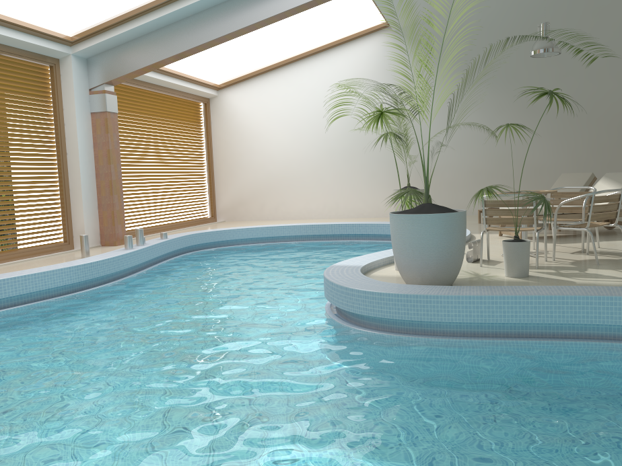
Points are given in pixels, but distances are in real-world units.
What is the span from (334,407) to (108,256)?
537cm

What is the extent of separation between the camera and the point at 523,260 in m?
5.32

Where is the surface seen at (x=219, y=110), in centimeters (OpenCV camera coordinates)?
(-221, -297, 1447)

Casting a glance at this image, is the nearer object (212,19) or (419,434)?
(419,434)

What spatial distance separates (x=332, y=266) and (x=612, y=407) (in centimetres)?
330

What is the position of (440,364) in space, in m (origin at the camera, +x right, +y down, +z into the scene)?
(0.84, 0.85, 3.85)

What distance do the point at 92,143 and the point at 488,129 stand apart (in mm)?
8018

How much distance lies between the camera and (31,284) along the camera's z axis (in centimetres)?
656

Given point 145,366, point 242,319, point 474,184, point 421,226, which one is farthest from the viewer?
point 474,184

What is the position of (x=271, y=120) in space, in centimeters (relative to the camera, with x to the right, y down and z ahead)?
(-93, -268, 1413)

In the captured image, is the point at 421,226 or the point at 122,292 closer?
the point at 421,226

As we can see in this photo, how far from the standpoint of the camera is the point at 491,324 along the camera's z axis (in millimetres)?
4411

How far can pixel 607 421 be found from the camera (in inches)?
113

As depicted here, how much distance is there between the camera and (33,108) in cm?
919

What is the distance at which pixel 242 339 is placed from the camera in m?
4.70

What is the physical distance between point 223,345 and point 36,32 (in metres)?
6.28

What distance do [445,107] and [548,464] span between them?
37.1 ft

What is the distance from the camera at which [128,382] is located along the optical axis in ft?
12.5

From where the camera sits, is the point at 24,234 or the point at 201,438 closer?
the point at 201,438

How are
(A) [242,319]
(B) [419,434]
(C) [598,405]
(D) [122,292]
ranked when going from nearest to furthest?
(B) [419,434], (C) [598,405], (A) [242,319], (D) [122,292]

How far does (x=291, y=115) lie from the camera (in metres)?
14.0

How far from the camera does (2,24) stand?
7963 mm

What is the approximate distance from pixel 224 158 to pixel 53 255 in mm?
6320
